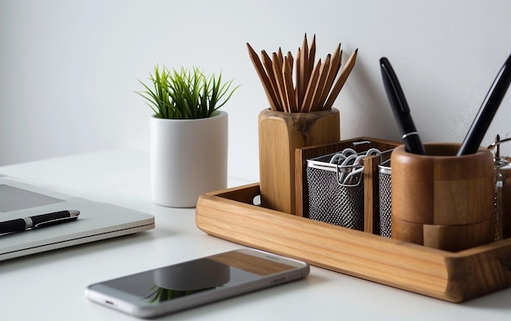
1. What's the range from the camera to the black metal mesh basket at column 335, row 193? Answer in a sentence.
Its depth is about 92.8 centimetres.
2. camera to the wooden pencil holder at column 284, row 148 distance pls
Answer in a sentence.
The wooden pencil holder at column 284, row 148 sits about 98.3 centimetres away.
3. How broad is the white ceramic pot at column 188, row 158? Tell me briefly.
Around 7.7 centimetres, I'd say.
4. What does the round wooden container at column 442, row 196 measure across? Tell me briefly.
7.4 centimetres
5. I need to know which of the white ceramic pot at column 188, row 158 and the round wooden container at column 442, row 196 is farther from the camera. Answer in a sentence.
The white ceramic pot is farther.
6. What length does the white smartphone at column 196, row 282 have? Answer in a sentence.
It's about 15.6 centimetres long.
